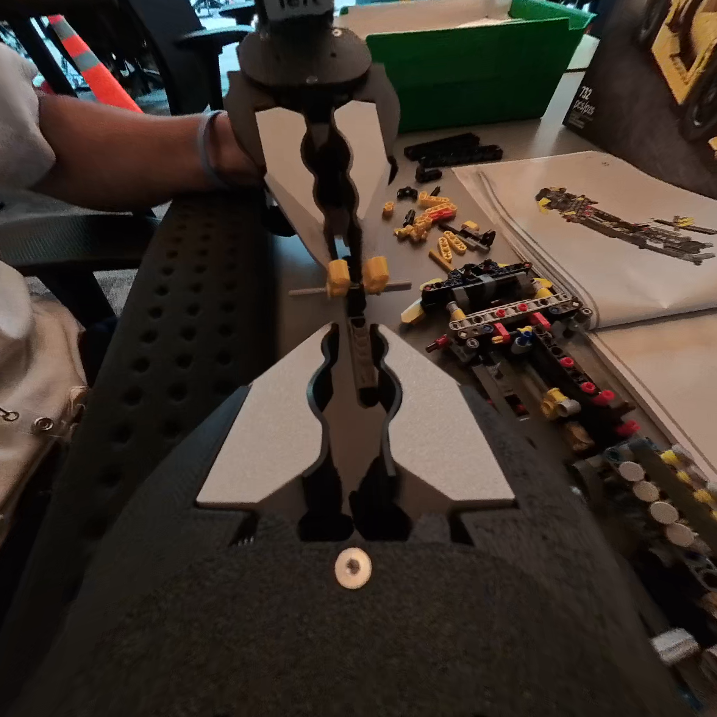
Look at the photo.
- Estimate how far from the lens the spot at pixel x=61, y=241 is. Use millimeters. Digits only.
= 338
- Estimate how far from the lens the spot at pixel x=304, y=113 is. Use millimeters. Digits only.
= 176
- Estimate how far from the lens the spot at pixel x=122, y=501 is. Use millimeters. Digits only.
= 138
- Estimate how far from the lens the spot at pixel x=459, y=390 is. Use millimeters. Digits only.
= 93
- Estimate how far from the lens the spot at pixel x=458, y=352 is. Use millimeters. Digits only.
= 198
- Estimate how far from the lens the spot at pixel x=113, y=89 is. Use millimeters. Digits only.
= 1769
